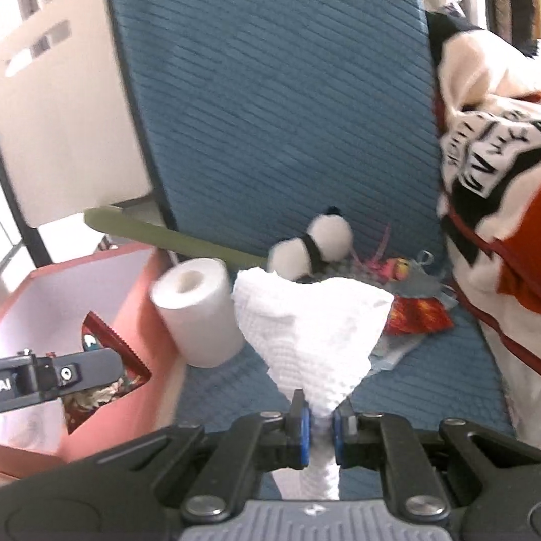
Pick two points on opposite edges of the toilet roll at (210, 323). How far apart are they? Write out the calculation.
True size ≈ 13.4 cm
Edges: (178, 265), (230, 358)
Apparent size = √((230 - 178)² + (358 - 265)²) = 107 px
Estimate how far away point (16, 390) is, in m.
0.108
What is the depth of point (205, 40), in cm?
33.5
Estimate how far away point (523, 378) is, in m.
0.315
